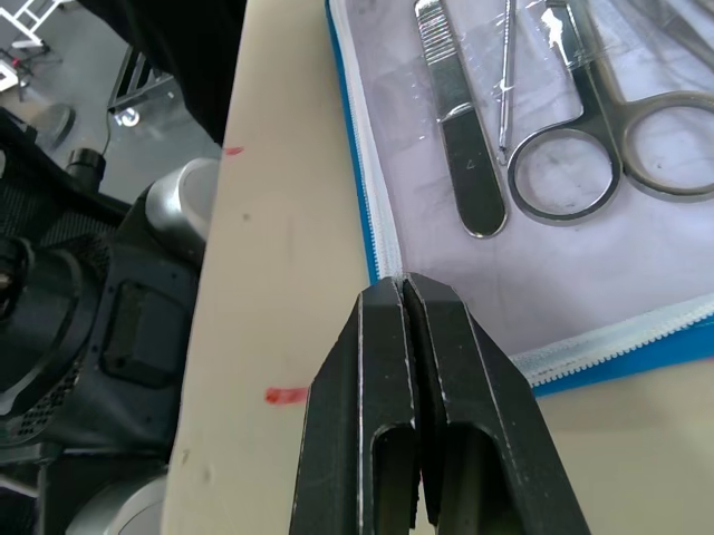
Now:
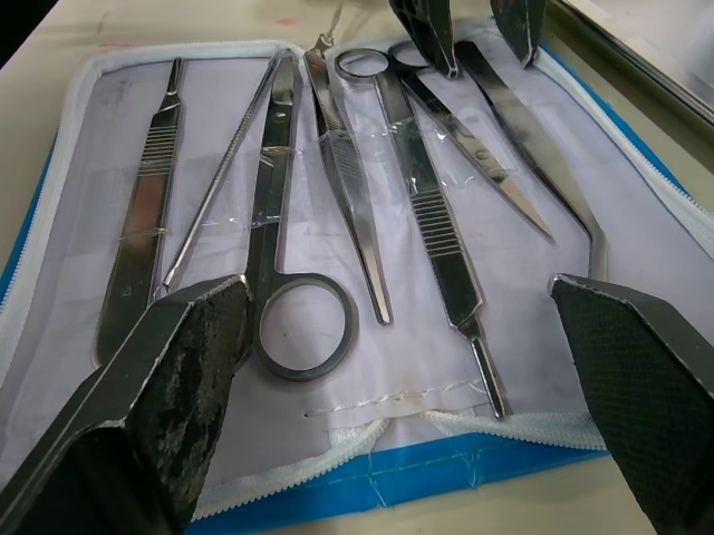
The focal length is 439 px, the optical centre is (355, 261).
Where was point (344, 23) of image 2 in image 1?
out of view
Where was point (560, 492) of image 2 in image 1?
out of view
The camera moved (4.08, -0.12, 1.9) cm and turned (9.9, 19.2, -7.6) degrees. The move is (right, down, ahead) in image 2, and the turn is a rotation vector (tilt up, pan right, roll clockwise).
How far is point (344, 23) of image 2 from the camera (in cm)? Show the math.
Same point in image 1: out of view, so can't triangulate
Estimated depth ≈ 19.3 cm
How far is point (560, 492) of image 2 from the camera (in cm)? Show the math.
Same point in image 1: out of view, so can't triangulate
Estimated depth ≈ 8.1 cm
